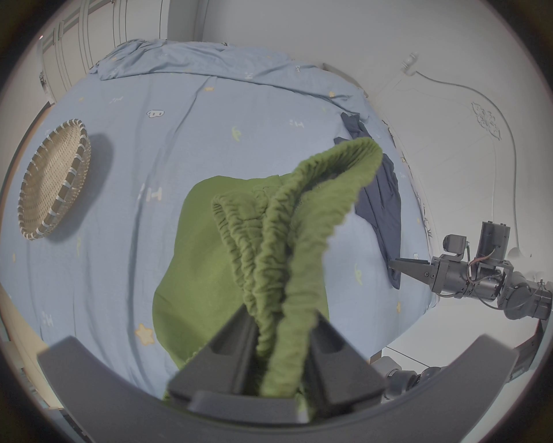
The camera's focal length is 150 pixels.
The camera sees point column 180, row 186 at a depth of 0.25 metres.
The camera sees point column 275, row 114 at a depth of 0.40 metres.
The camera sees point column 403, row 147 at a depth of 0.68 metres.
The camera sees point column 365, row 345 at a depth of 0.27 metres.
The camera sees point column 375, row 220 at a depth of 0.38 metres.
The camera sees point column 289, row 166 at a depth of 0.34 metres.
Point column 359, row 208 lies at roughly 0.38 metres from the camera.
